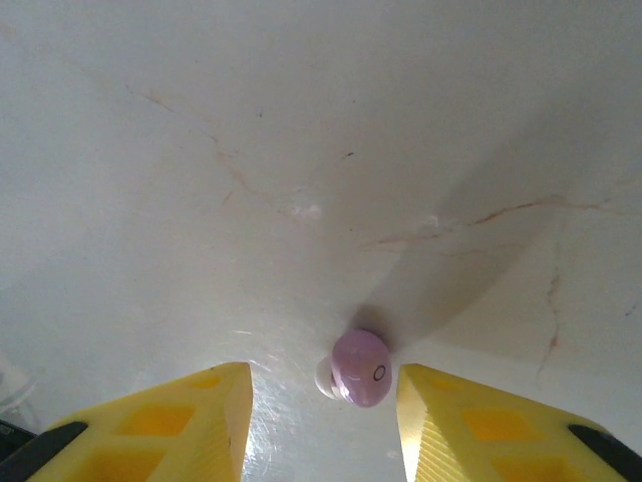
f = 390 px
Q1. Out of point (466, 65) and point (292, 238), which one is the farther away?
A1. Point (292, 238).

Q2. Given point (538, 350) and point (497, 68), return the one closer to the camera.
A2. Point (497, 68).

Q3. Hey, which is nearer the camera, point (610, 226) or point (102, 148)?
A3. Point (610, 226).

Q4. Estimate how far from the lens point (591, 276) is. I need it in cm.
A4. 7 cm.

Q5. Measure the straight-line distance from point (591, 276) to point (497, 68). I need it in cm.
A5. 4 cm.

